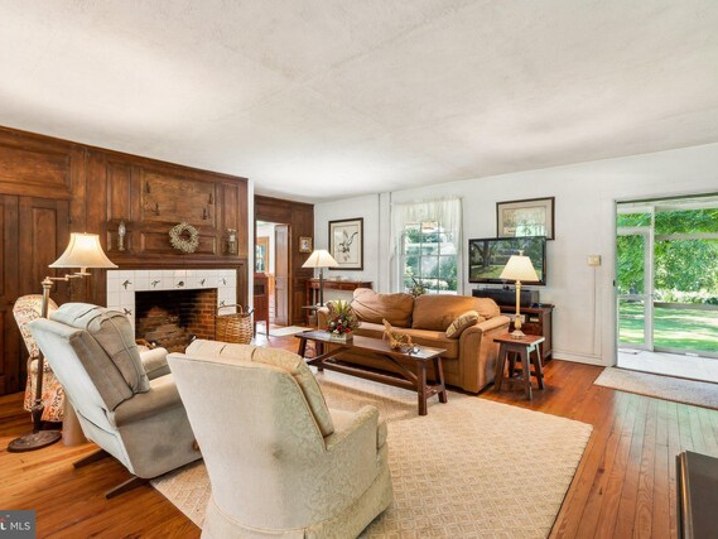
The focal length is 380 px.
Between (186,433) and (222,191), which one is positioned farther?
(222,191)

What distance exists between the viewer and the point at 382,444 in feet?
5.91

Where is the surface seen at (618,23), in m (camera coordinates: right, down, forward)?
(1.36, -1.29, 2.00)

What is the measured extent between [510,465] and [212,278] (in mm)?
4217

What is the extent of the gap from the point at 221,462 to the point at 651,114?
405 cm

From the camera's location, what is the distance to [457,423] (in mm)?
2937

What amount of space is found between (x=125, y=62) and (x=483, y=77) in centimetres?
233

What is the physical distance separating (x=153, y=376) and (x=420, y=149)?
3.38 metres

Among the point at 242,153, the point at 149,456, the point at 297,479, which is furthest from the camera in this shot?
the point at 242,153

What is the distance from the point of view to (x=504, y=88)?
273 cm

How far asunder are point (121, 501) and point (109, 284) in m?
2.92

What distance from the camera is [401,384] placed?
330 cm

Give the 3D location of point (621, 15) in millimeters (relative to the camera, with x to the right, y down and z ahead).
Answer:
(1338, -1294, 1944)

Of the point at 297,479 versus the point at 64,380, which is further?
the point at 64,380

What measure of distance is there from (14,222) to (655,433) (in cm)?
577

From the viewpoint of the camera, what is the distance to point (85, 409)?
215 cm

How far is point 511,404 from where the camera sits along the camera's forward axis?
3.36m

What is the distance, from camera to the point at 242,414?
134 cm

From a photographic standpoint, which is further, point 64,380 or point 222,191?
point 222,191

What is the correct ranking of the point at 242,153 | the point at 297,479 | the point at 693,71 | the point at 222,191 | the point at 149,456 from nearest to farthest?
the point at 297,479, the point at 149,456, the point at 693,71, the point at 242,153, the point at 222,191

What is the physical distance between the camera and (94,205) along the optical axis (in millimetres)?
4067

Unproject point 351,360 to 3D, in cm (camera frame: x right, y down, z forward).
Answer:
(-9, 106, 436)

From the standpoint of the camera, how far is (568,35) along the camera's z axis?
2.11 meters
